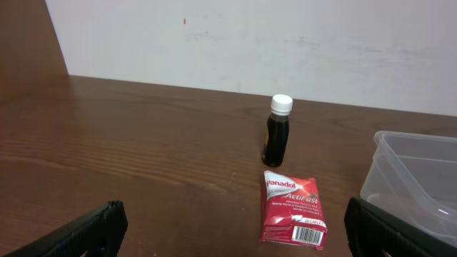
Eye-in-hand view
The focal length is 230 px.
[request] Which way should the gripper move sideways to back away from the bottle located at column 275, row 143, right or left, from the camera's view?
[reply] left
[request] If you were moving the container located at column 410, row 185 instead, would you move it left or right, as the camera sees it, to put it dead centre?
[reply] left
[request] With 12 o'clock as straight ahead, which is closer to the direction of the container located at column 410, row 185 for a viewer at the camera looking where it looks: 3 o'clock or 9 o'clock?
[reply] 3 o'clock
